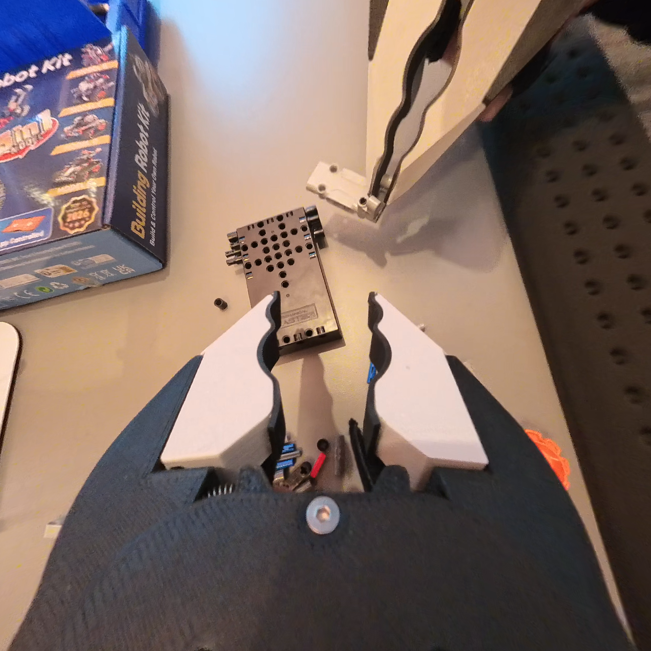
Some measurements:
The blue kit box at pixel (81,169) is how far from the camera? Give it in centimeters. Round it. 21 cm
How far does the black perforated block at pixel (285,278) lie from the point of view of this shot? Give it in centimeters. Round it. 20 cm
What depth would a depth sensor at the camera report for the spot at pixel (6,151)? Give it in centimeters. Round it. 23 cm
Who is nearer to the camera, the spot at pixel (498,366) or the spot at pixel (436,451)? The spot at pixel (436,451)
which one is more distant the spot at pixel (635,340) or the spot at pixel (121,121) The spot at pixel (121,121)
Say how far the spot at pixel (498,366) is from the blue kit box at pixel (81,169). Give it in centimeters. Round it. 34 cm
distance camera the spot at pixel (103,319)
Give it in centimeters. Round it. 24 cm
